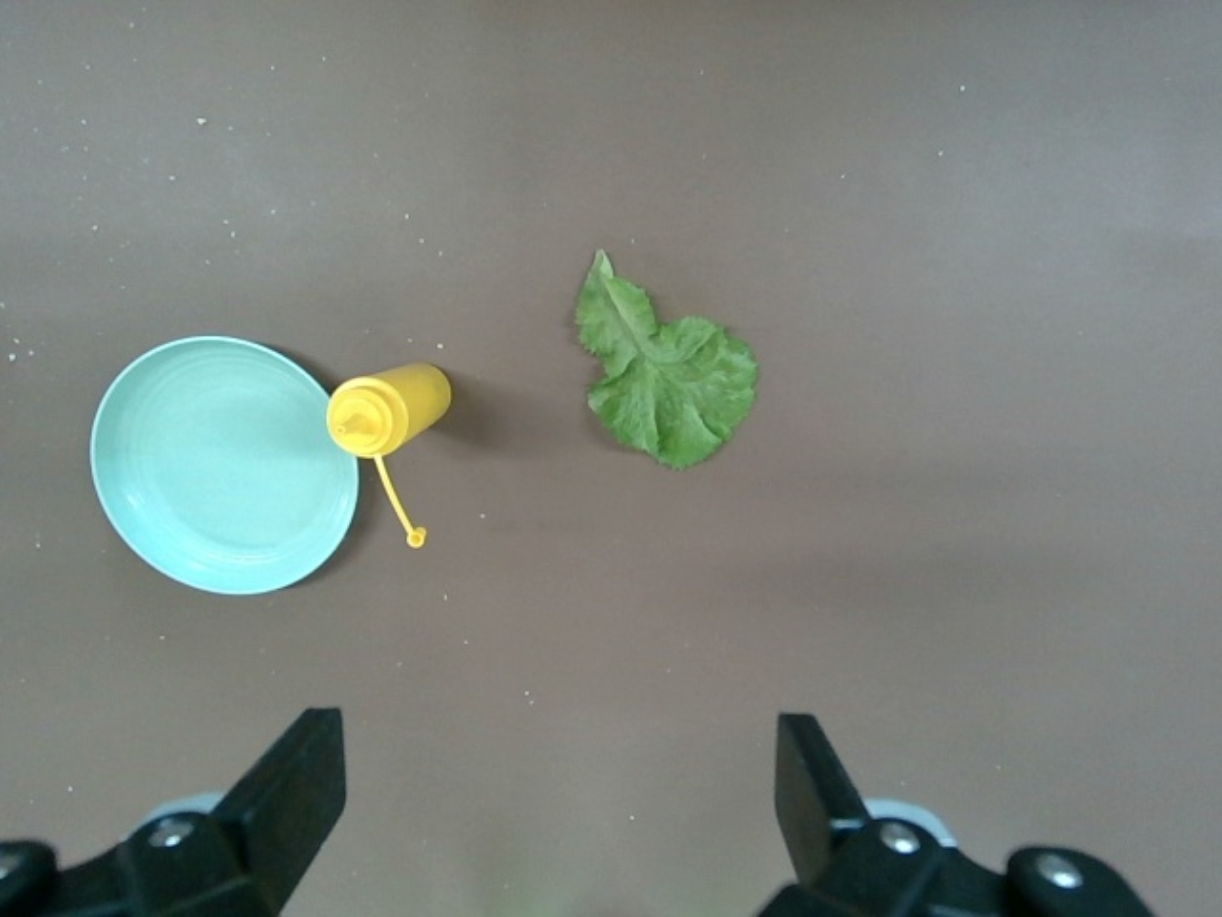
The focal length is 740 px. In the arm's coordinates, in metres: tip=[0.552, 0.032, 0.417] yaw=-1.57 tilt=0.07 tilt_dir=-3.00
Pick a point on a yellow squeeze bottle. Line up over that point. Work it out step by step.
Yellow squeeze bottle: pixel (375, 411)
Going straight down, the gripper lands at: (591, 439)
Error right in the picture: about -0.119 m
Error up in the picture: about 0.041 m
Picture right, in the arm's axes = (cos(yaw), sin(yaw)) = (cos(-1.57), sin(-1.57)) = (0.001, -1.000)
Picture up, in the arm's axes = (-sin(yaw), cos(yaw)) = (1.000, 0.001)
Move = error right * picture right + error up * picture up = -0.119 * (0.001, -1.000) + 0.041 * (1.000, 0.001) = (0.041, 0.119) m
New position = tip + move = (0.552, 0.032) + (0.041, 0.119) = (0.593, 0.151) m
Length of the move = sqrt(0.041^2 + 0.119^2) = 0.126 m
Lined up before the move (within 0.02 m)? 0.126 >= 0.02, so no
